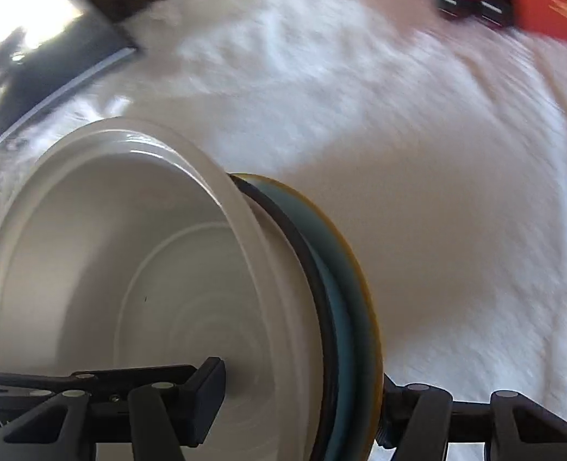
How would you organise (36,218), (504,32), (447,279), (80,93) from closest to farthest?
(36,218), (447,279), (504,32), (80,93)

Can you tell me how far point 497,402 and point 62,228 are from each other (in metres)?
0.152

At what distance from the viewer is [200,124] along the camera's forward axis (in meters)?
0.424

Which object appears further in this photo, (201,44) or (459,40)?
(201,44)

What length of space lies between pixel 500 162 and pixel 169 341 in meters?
0.240

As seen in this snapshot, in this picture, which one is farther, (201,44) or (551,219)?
(201,44)

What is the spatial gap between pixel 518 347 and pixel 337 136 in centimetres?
21.7

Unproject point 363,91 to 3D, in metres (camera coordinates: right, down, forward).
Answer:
(0.069, -0.121, 0.333)

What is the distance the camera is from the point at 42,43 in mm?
401

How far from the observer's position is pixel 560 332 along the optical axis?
0.197 metres

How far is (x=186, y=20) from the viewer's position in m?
0.415

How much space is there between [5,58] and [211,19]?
305 mm

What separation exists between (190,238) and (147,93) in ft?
1.164

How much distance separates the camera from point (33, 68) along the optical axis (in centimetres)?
45.1

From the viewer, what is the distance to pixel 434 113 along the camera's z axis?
11.50 inches

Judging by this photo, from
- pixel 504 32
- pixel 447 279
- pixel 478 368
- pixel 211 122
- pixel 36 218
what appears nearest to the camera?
pixel 36 218

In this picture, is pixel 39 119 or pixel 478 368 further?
pixel 39 119

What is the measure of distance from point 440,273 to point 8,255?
9.58 inches

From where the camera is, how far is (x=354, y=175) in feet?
1.025

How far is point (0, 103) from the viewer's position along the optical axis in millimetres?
538

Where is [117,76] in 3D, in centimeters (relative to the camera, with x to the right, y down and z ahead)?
(-20.4, -19.5, 44.8)

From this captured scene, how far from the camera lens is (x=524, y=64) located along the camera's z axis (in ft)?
0.858

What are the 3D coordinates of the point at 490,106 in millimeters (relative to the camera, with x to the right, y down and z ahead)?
(154, -97, 268)
